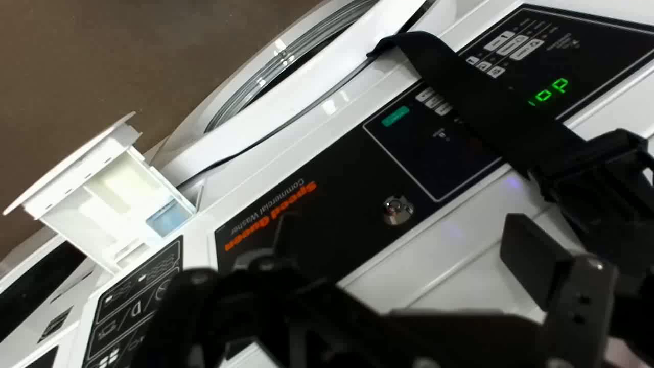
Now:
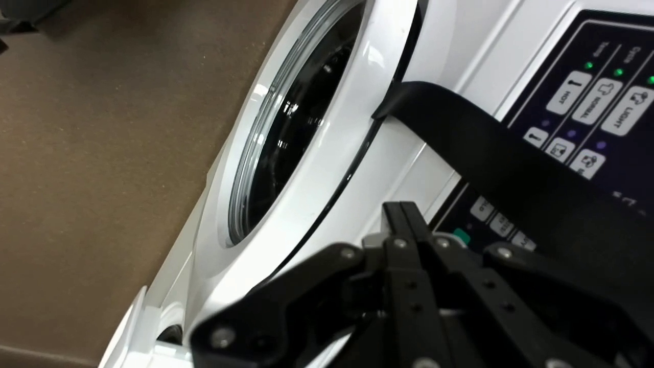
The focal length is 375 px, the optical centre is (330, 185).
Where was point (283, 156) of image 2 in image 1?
hidden
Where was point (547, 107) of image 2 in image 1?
[484, 47]
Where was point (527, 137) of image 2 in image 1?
[467, 60]
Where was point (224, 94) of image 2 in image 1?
[231, 52]
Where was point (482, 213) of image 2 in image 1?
[422, 98]
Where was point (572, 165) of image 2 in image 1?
[488, 72]
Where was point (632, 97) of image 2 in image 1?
[531, 43]
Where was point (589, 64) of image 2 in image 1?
[516, 28]
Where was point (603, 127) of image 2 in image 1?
[510, 56]
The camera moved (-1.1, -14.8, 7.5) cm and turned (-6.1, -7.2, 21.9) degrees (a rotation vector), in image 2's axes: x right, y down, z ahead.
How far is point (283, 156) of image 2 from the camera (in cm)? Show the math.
Same point in image 1: hidden, so can't triangulate
Depth by eye ≈ 62.8 cm
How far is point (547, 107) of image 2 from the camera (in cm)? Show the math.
Same point in image 1: (484, 47)
Lens distortion: small
Without the rotation = (484, 47) rotated by (6.1, 7.2, -21.9) degrees = (472, -72)
Shift in y = -72 − 107 = -179 px
Pixels from centre = -72 − 185 = -257 px
Depth = (focal length × move down − pixels from centre × move ahead) / shift = (375 × (-14.8) − (-257) × 7.5) / (-179) = (-5550 − (-1927.5)) / (-179) = -3622.5 / (-179) = 20.2 cm
